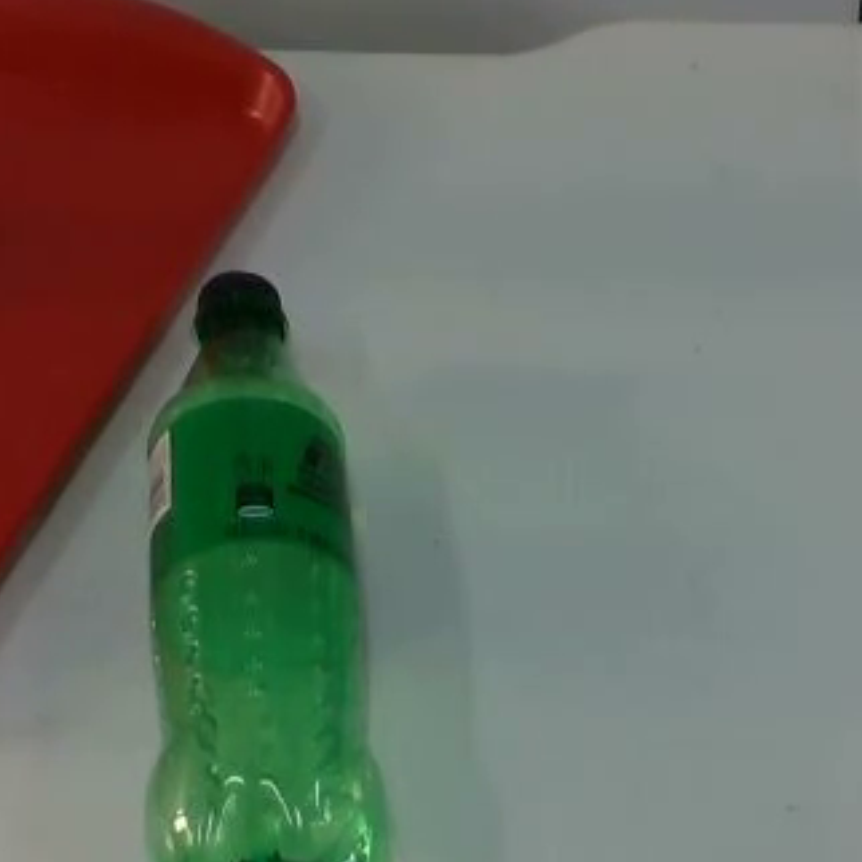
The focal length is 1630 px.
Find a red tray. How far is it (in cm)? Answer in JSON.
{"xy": [33, 148], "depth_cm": 67.1}
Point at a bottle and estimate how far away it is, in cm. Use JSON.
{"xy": [263, 791], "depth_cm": 42.2}
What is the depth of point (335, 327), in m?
0.601
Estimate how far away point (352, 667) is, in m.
0.455
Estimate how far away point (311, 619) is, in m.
0.446
